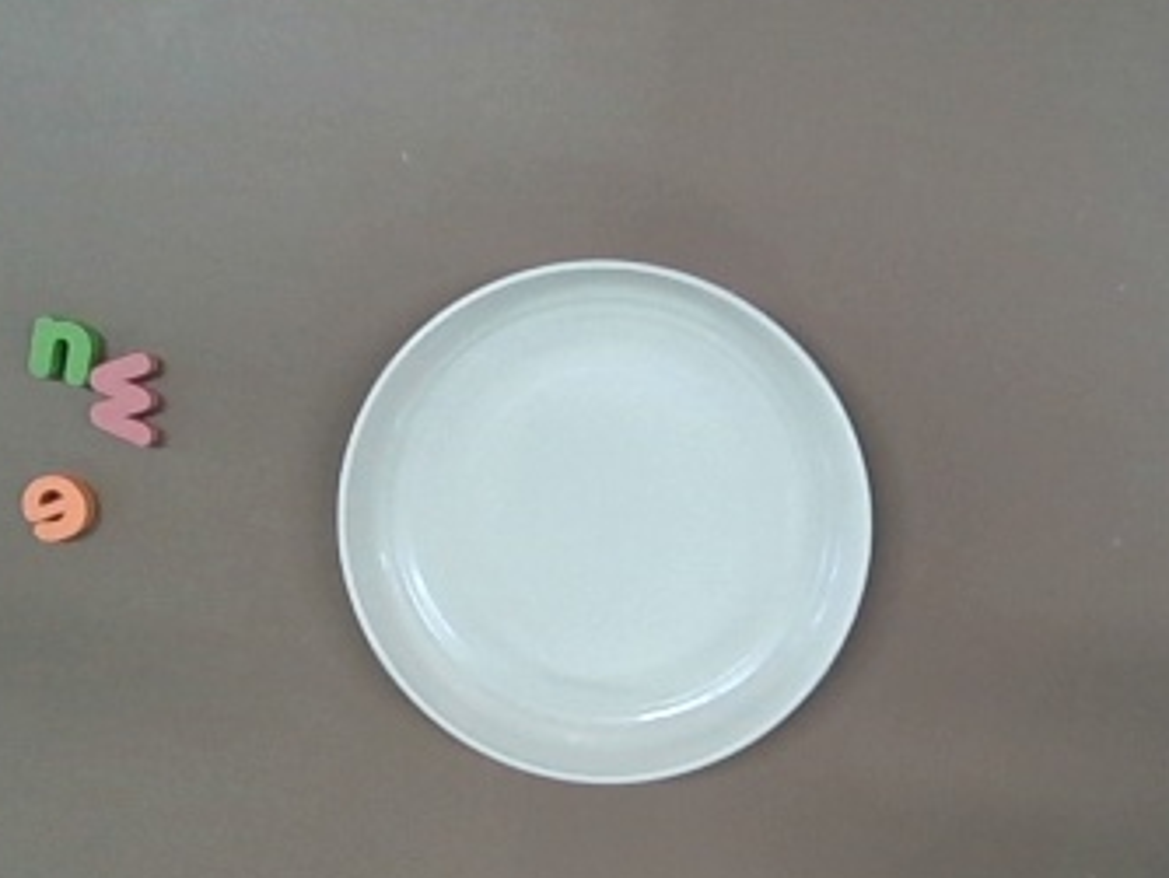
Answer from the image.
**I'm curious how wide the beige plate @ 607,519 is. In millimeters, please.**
201 millimeters.

